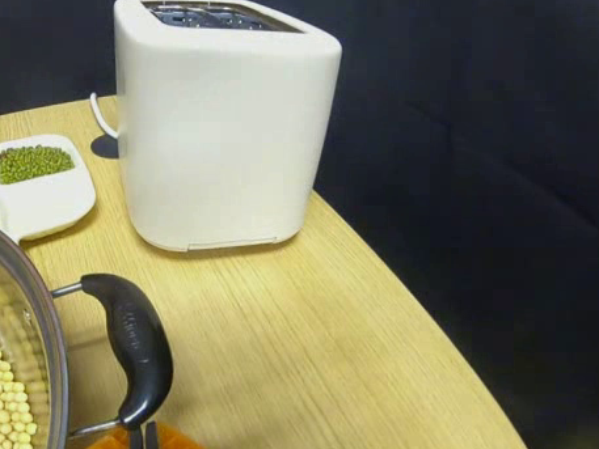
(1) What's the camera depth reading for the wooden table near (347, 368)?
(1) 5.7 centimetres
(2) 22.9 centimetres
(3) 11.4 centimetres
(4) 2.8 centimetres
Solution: (2) 22.9 centimetres
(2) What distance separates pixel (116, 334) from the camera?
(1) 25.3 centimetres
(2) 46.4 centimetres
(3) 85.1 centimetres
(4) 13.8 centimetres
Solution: (4) 13.8 centimetres
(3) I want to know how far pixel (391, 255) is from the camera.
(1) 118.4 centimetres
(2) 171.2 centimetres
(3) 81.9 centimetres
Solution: (3) 81.9 centimetres
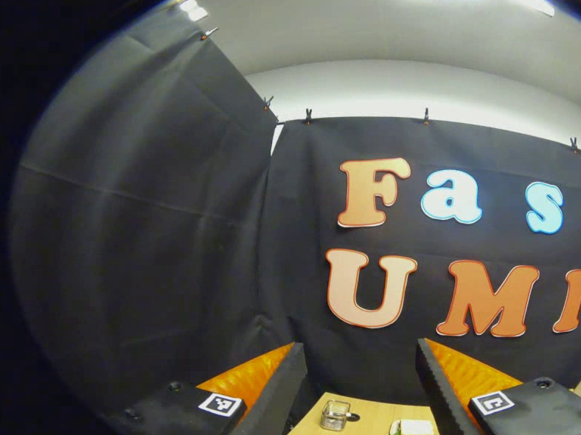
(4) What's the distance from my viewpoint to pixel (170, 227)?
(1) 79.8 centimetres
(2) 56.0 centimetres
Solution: (2) 56.0 centimetres
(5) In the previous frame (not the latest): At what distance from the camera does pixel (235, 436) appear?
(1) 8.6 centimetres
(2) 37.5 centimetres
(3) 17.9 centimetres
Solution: (3) 17.9 centimetres
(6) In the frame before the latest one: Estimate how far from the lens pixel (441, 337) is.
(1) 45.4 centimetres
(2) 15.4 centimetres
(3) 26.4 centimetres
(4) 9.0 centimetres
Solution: (3) 26.4 centimetres
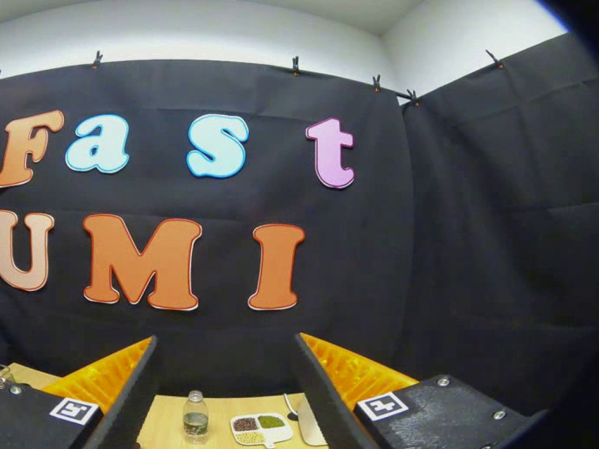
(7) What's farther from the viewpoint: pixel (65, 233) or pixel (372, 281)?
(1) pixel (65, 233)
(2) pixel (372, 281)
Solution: (2) pixel (372, 281)
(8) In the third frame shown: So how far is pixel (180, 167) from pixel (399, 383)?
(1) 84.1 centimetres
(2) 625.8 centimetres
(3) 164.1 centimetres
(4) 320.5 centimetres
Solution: (1) 84.1 centimetres
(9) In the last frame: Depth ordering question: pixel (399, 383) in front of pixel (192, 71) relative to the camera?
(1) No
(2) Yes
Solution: (2) Yes
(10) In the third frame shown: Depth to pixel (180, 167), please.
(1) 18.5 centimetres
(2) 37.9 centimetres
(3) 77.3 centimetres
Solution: (3) 77.3 centimetres
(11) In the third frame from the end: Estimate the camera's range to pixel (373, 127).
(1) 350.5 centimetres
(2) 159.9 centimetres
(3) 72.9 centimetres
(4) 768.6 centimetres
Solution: (3) 72.9 centimetres
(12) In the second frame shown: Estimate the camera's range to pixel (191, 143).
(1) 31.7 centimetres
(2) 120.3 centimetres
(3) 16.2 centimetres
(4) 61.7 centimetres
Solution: (4) 61.7 centimetres
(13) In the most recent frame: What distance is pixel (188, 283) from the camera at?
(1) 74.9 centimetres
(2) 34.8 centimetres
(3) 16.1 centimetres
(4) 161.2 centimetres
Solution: (1) 74.9 centimetres
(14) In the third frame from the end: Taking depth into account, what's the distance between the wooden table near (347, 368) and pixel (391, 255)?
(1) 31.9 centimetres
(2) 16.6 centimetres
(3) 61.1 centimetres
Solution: (3) 61.1 centimetres
